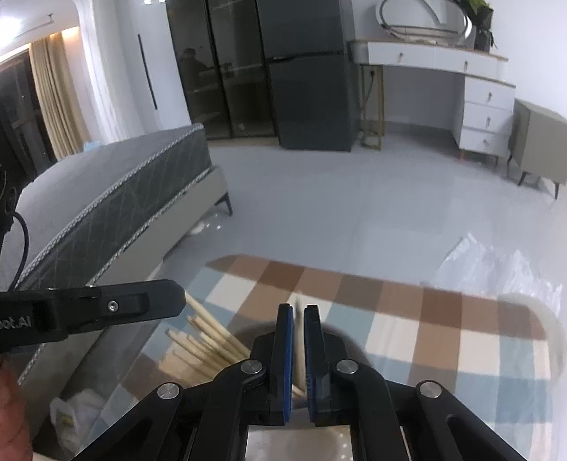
Seen from the camera, of the metal holder at (x=299, y=455) and the surface at (x=498, y=364) the further one is the surface at (x=498, y=364).
From the viewpoint of this photo, the surface at (x=147, y=269) is 81 centimetres away.
The camera sees the surface at (x=382, y=94) at a depth of 161 centimetres.
The straight-line distance between the surface at (x=498, y=364) and the metal holder at (x=299, y=455) is 26 centimetres.
Along the camera's viewing axis, the surface at (x=288, y=97) is 153 centimetres out.
The surface at (x=258, y=51) has a depth from the camera of 148 centimetres.
The z-distance from the camera to the surface at (x=175, y=305) is 12 centimetres.
